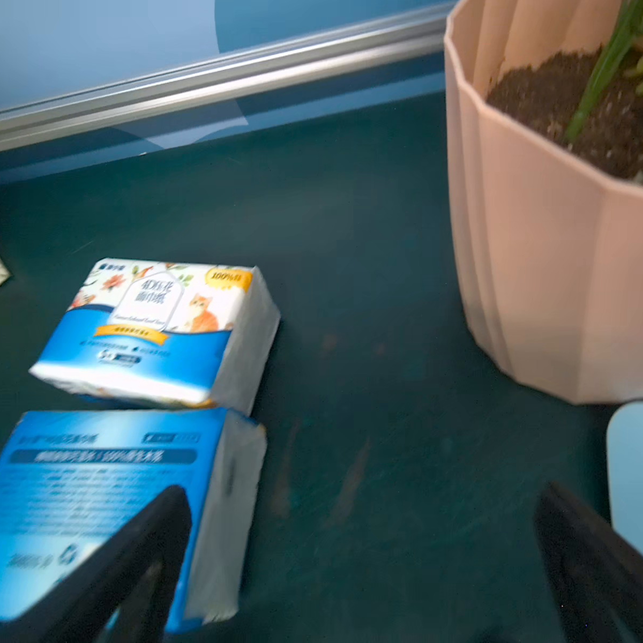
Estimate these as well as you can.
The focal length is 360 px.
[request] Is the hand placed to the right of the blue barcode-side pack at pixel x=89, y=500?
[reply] Yes
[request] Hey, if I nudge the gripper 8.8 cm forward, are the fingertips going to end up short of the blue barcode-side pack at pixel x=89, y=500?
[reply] No
